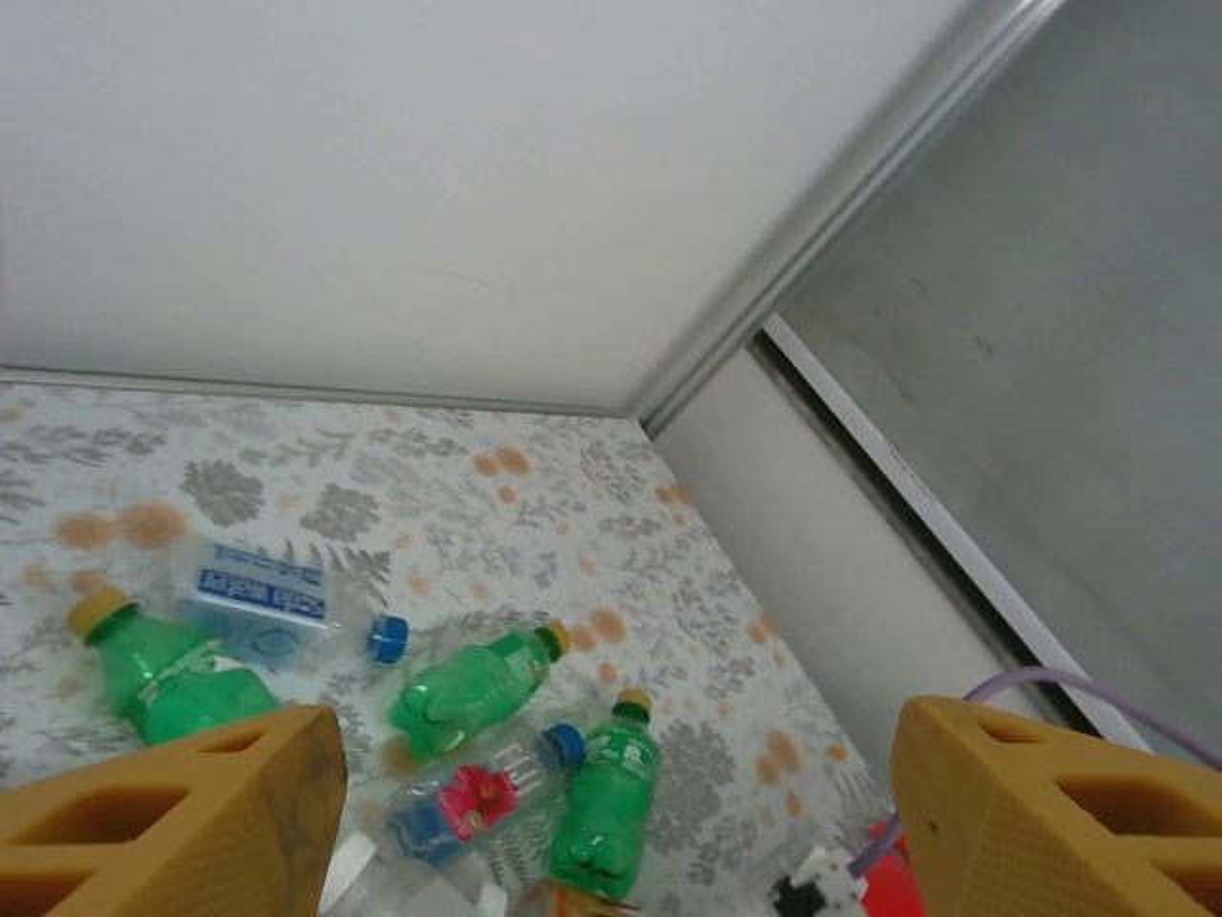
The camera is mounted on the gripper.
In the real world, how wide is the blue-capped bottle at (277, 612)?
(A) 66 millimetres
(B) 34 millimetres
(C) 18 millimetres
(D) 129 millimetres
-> A
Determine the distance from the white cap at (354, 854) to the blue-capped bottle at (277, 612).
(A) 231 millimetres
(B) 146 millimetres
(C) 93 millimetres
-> B
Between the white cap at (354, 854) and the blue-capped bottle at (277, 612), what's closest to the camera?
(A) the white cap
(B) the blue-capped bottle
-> A
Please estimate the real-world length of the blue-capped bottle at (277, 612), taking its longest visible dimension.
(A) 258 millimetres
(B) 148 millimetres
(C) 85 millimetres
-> B
